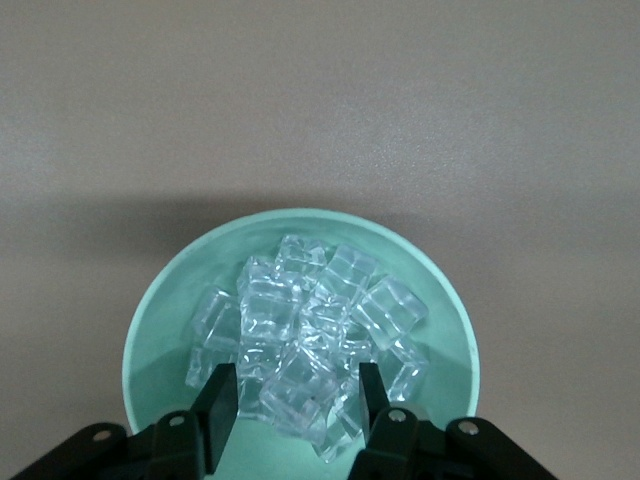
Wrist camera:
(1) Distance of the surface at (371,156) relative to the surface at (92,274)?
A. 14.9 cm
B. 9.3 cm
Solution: A.
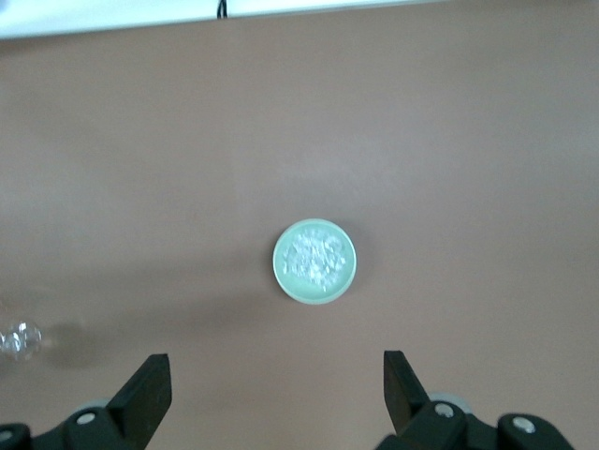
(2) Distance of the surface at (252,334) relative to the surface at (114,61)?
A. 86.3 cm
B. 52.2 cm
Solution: B.
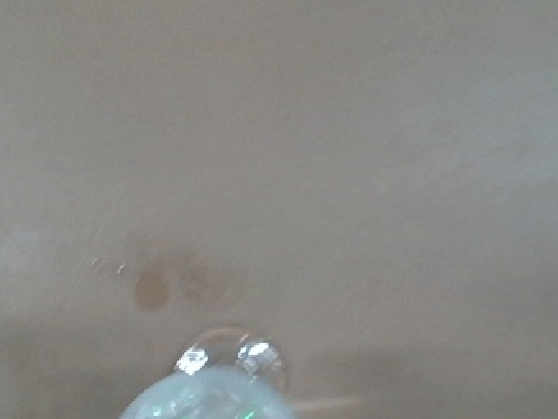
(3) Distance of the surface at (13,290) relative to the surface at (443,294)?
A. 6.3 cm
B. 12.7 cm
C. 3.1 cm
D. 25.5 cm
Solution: D.
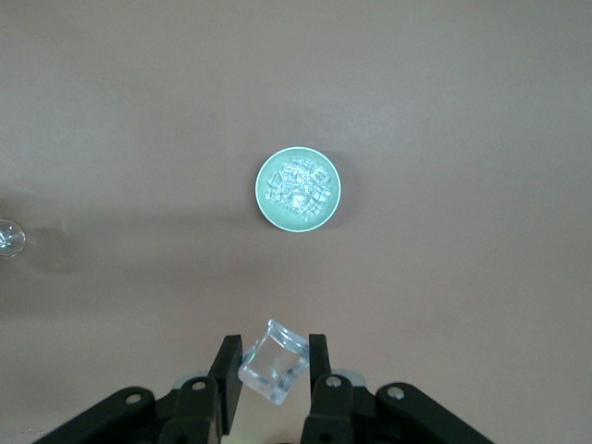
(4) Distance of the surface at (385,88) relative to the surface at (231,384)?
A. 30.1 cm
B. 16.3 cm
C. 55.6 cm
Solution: C.
